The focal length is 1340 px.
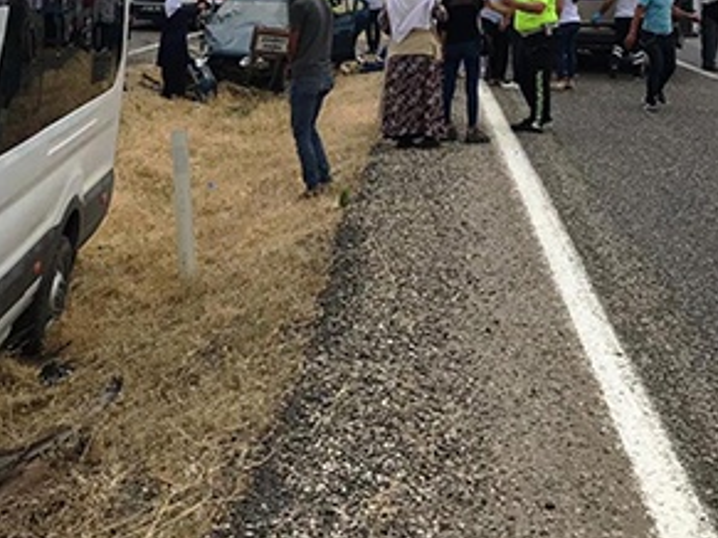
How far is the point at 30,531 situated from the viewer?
180 inches

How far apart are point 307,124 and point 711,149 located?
165 inches

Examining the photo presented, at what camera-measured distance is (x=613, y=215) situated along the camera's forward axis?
9217mm

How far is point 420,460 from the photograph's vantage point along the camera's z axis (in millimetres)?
4741

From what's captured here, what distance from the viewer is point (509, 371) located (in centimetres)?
573

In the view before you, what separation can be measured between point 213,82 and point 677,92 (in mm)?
6340

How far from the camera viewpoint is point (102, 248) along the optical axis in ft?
33.1

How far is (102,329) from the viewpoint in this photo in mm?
7901

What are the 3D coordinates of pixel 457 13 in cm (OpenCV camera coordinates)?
(87, -228, 1207)

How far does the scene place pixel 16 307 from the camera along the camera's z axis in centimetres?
626

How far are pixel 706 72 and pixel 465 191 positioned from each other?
42.6 feet

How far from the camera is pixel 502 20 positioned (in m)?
17.5

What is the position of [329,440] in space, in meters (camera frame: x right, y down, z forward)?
(-0.11, 0.62, 4.88)

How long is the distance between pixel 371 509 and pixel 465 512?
30 cm

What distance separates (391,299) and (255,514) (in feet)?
8.64

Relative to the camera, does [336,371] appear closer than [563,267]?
Yes

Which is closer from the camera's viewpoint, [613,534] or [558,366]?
[613,534]

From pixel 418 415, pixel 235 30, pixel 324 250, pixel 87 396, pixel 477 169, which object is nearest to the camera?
pixel 418 415

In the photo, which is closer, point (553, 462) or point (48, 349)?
point (553, 462)

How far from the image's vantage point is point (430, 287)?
704 centimetres

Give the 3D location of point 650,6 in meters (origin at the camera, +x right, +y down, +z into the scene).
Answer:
(3.39, -3.09, 16.17)

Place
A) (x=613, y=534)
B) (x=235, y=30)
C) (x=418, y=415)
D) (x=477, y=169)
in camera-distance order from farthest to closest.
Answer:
(x=235, y=30), (x=477, y=169), (x=418, y=415), (x=613, y=534)

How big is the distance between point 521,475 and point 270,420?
1005 millimetres
